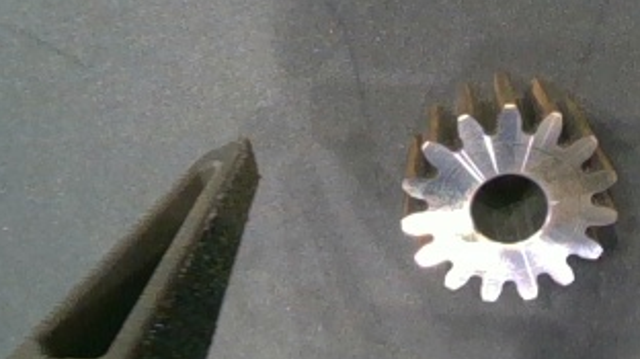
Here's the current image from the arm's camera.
Measure the smaller gear @ (507, 206) to the surface at (245, 300), straight line. Answer in inches. Roughly is fine. Number only. Not visible? Then just say 'not visible'.
=> 3
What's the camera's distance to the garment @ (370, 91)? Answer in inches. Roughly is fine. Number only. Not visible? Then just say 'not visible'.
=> not visible
the surface at (113, 271) further from lens than the surface at (575, 349)
True or false?
=> False
I'm wondering how far the surface at (294, 17) is from the surface at (214, 81). Answer in inches. Roughly is fine. Number only.
=> 1
